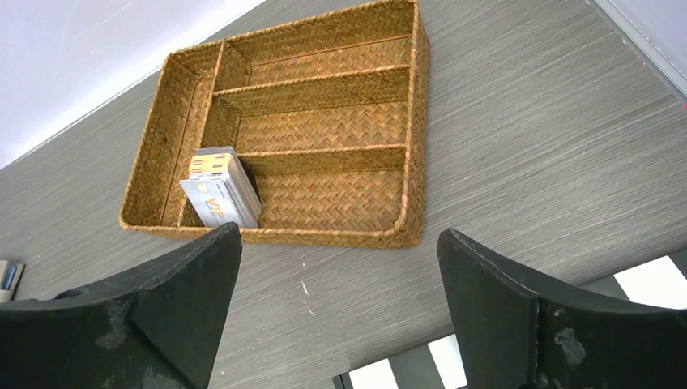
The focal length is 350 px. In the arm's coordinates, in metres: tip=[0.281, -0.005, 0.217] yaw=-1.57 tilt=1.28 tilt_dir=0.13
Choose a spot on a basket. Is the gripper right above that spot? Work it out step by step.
Basket: pixel (301, 92)
Going straight down, the gripper lands at: (428, 287)
Offset right in the image ≈ -0.119 m
Offset up in the image ≈ 0.219 m
Image right, in the arm's axes = (cos(yaw), sin(yaw)) = (cos(-1.57), sin(-1.57)) = (0.001, -1.000)
Image up, in the arm's axes = (-sin(yaw), cos(yaw)) = (1.000, 0.001)
Move = offset right × image right + offset up × image up = -0.119 × (0.001, -1.000) + 0.219 × (1.000, 0.001) = (0.219, 0.119) m
Target = tip + move = (0.281, -0.005) + (0.219, 0.119) = (0.500, 0.114) m
Length of the move = √(0.219² + 0.119²) = 0.249 m
Lined up (within 0.02 m)? 0.249 ≥ 0.02, so no
